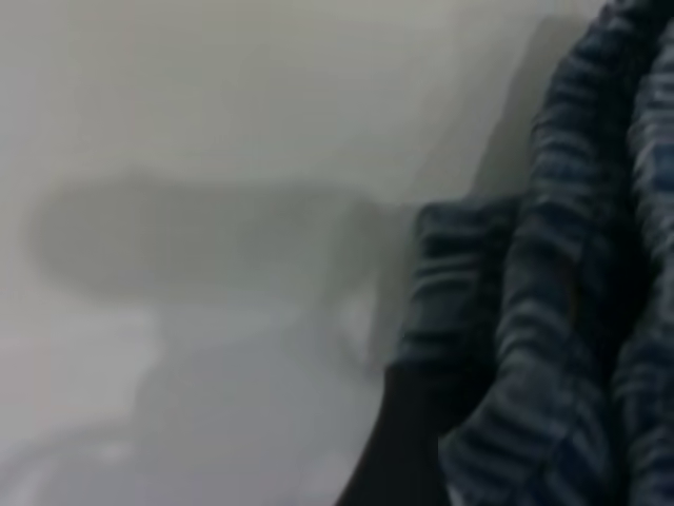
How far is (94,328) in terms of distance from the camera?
0.152m

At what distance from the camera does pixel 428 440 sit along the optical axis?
9.8 centimetres

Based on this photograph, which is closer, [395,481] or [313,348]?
[395,481]

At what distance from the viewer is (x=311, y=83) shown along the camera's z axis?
0.589 feet

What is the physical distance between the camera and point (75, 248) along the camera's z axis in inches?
6.09

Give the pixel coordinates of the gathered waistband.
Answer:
(569,316)

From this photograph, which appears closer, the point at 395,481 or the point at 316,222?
the point at 395,481

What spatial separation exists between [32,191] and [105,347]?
0.041 m

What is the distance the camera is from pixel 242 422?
0.156 metres

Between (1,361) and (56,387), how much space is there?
0.013 meters

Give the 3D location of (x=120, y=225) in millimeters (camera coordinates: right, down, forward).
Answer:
(-55, -9, 158)

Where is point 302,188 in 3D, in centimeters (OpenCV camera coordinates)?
(-1.1, -1.9, 17.2)

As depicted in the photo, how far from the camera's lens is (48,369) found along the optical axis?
0.484 feet

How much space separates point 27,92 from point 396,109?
0.096m

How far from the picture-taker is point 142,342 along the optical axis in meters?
0.154

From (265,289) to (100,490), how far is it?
0.059 meters

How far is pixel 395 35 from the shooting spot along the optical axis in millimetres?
190
